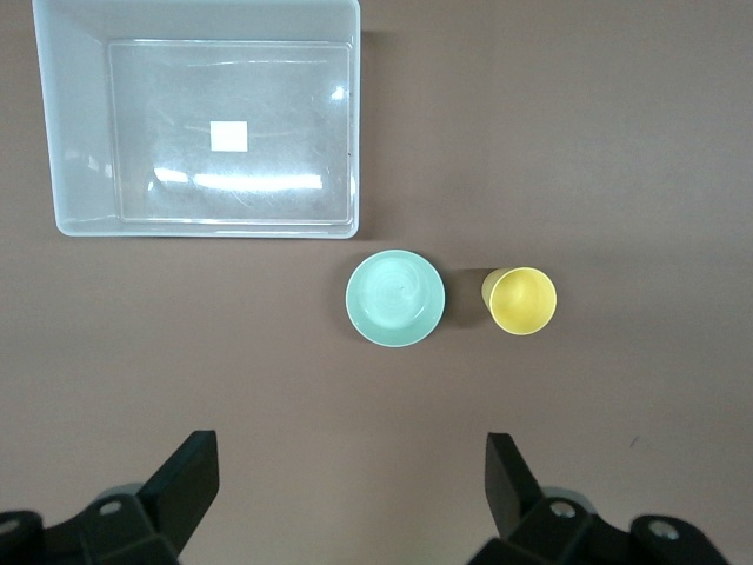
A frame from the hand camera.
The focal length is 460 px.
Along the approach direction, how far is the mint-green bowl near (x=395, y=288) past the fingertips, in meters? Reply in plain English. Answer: Measured along the approach axis, the fingertips are short of the mint-green bowl by 0.430 metres.
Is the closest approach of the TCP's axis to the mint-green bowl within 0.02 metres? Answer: No.
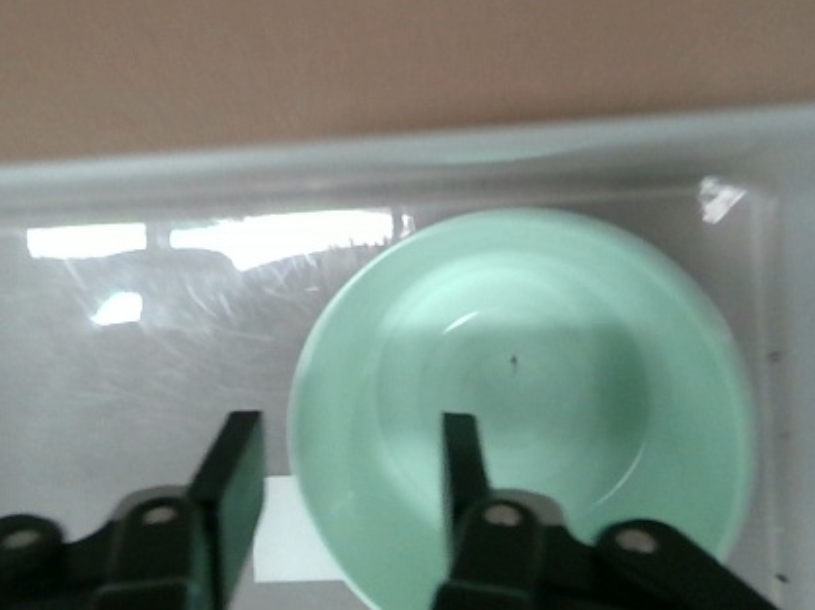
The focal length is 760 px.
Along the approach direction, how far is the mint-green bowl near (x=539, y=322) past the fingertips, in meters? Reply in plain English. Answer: Measured along the approach axis, the fingertips are short of the mint-green bowl by 0.081 metres.
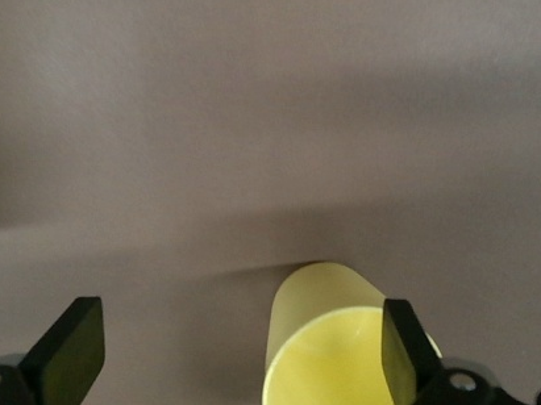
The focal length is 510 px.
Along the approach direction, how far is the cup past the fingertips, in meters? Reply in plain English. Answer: Measured along the approach axis, the fingertips are short of the cup by 0.073 metres.
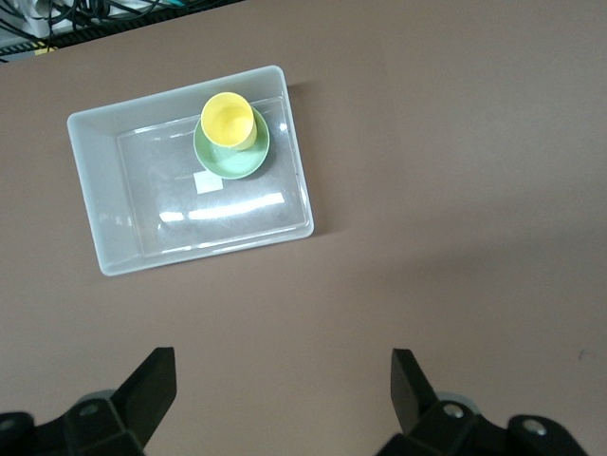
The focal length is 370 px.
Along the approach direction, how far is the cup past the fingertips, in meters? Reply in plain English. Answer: Measured along the approach axis, the fingertips are short of the cup by 0.376 metres.
